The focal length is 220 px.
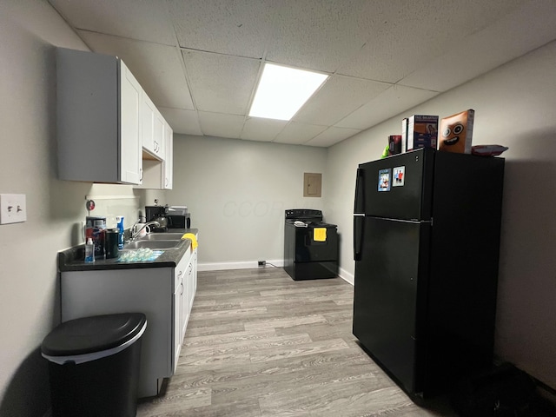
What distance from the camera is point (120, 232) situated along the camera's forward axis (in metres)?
1.67

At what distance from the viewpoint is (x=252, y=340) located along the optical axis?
2.08 meters

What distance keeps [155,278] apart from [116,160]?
78 centimetres

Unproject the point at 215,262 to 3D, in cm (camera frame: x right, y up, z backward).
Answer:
(-112, -97, -396)

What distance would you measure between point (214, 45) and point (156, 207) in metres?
2.12

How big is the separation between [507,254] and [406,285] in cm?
85

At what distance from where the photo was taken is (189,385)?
1.57 meters

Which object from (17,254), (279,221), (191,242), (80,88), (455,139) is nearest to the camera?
(17,254)

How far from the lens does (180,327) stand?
1.72 meters

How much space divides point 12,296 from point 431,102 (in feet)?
11.1

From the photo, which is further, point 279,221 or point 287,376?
point 279,221

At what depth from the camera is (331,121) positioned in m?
2.94

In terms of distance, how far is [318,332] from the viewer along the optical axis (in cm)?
221

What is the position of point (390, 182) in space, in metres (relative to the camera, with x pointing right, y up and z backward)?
(0.84, 0.20, -1.65)

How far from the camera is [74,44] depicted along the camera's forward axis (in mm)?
1443

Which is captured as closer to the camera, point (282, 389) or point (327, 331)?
point (282, 389)

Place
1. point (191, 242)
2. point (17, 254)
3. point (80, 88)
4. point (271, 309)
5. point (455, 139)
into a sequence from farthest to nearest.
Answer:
point (271, 309) > point (191, 242) > point (455, 139) > point (80, 88) > point (17, 254)

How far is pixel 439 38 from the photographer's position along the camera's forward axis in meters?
1.42

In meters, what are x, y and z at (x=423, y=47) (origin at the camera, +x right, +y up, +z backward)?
(0.98, 1.09, -1.50)

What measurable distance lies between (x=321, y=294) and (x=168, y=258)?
2.24 meters

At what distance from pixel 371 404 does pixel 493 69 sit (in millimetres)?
2605

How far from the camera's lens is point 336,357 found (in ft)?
6.15

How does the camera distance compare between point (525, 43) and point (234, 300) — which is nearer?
point (525, 43)
